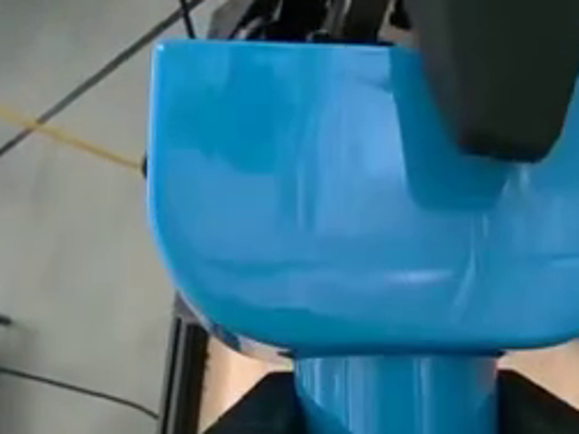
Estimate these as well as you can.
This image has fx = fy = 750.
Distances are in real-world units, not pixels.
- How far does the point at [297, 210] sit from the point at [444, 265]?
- Best guess: 0.018 m.
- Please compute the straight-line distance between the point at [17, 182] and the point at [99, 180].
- About 0.859 m apart.
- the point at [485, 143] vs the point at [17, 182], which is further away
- The point at [17, 182] lies farther out.
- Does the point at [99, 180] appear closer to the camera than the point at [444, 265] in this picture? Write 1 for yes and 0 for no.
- 0
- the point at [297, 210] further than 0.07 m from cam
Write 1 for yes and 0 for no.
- 1
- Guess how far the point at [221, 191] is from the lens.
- It's 0.086 m away.
